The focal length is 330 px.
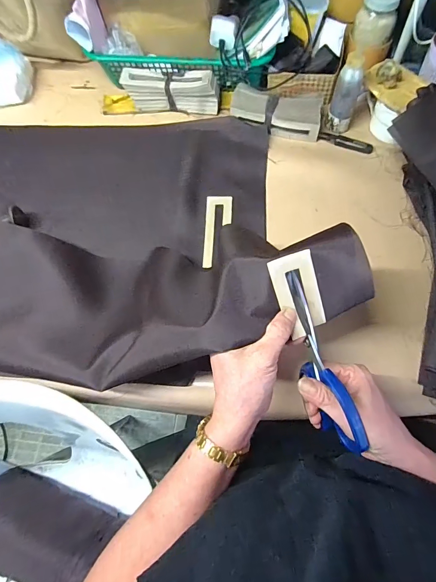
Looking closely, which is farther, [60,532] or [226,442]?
[60,532]

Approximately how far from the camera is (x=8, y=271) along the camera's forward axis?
1.708ft

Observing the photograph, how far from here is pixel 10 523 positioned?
68.3 centimetres

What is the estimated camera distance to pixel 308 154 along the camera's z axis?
576 mm

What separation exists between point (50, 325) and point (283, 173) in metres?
0.428

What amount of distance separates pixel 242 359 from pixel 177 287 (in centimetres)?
14.4

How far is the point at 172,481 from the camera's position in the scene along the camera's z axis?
30.8 cm

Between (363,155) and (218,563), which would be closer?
(218,563)

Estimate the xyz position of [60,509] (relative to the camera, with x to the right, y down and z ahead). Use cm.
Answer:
(-30.5, 42.8, 70.1)

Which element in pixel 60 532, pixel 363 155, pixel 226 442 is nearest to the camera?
pixel 226 442

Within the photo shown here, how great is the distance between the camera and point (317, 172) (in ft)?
1.836

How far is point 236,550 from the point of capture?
0.253 meters

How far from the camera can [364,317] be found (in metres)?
0.454

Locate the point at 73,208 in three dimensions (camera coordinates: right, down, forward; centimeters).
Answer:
(-23.9, -14.1, 58.2)

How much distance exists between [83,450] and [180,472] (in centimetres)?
58.2

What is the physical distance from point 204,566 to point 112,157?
60.7 cm

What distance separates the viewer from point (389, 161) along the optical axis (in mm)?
555

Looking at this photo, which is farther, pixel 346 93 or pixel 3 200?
pixel 3 200

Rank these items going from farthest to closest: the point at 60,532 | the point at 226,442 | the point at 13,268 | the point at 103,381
the point at 60,532 → the point at 13,268 → the point at 103,381 → the point at 226,442

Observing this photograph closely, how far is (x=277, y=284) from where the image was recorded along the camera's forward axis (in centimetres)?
30.8

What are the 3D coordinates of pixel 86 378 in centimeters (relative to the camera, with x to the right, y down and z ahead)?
(-14.9, 9.9, 40.4)

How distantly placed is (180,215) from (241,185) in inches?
4.70

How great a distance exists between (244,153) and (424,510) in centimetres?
54.2
